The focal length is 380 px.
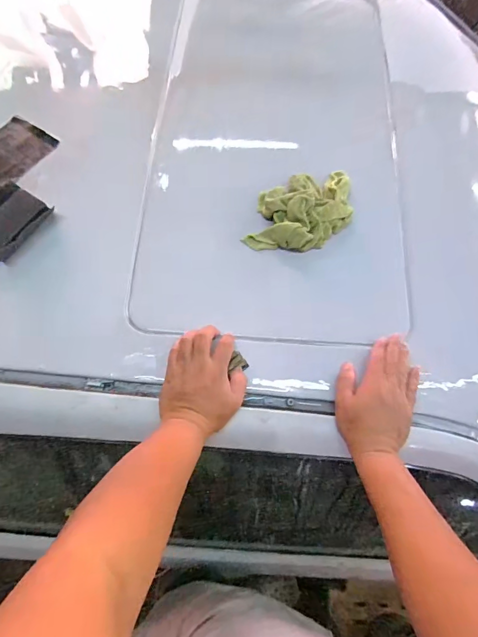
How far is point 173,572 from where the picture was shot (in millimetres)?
785

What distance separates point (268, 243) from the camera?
1.989 feet

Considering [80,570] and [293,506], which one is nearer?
[80,570]

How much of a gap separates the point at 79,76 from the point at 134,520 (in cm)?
81.9

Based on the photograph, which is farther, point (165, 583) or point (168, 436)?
point (165, 583)

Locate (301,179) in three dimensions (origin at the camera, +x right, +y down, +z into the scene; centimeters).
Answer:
(10.5, -23.2, 63.4)

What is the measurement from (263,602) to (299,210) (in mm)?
613

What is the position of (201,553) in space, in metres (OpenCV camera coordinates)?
(-0.080, 0.498, 0.803)

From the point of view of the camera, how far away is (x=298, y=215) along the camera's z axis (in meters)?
0.579

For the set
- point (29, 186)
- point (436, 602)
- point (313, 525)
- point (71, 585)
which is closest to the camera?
point (71, 585)

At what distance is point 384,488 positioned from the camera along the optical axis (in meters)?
0.446

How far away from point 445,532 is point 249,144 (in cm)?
63.5

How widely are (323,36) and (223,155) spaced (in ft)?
1.408

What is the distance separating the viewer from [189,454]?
17.10 inches

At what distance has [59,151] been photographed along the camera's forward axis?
65.9 cm

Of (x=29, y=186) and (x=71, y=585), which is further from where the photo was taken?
(x=29, y=186)

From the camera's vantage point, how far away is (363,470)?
1.547 ft

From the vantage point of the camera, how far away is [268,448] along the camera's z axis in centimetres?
54.0

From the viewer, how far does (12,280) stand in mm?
577

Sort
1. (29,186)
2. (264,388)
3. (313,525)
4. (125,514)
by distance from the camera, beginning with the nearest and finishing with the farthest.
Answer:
(125,514), (264,388), (29,186), (313,525)

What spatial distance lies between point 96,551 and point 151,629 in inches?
16.96

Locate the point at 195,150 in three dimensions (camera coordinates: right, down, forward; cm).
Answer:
(-7.8, -29.9, 67.2)

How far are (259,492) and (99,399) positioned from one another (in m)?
0.309
